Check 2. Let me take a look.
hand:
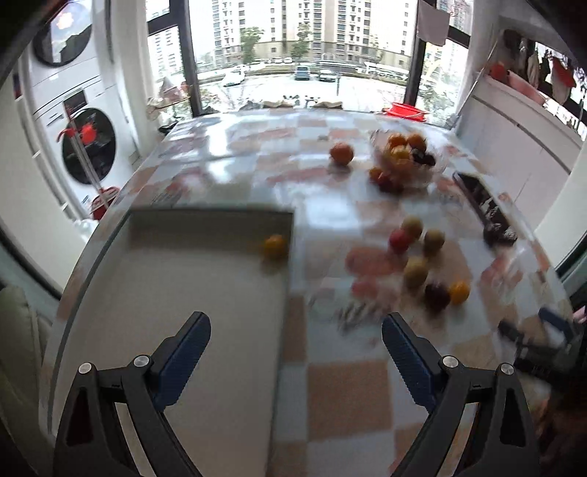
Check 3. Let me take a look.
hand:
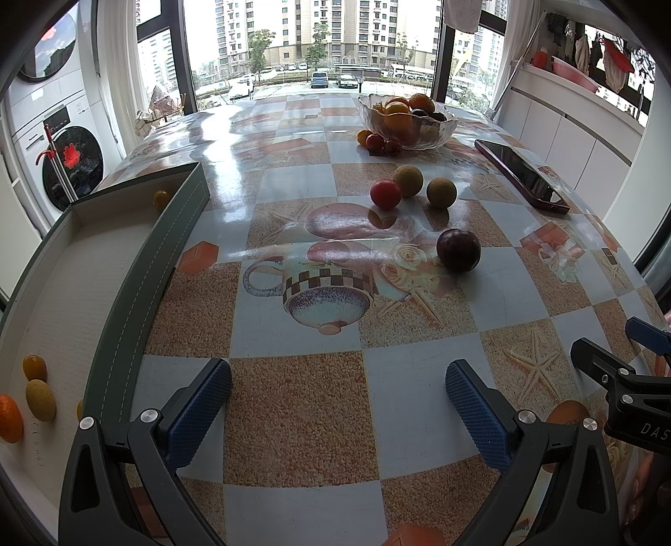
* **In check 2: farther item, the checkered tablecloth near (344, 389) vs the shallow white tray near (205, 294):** the shallow white tray
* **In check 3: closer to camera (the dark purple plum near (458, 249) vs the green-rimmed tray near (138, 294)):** the green-rimmed tray
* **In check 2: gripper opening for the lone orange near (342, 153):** 3 centimeters
